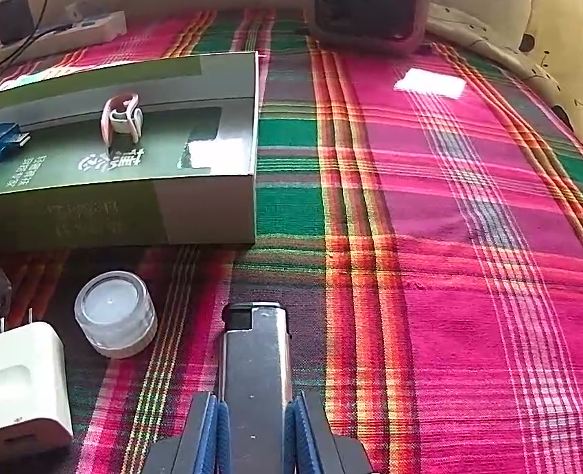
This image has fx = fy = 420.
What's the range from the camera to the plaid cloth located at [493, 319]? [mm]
about 154 mm
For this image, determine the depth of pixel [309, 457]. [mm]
about 84 mm
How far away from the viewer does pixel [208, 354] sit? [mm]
about 139 mm
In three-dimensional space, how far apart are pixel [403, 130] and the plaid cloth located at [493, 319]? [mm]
about 150 mm
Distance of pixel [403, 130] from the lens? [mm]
about 264 mm
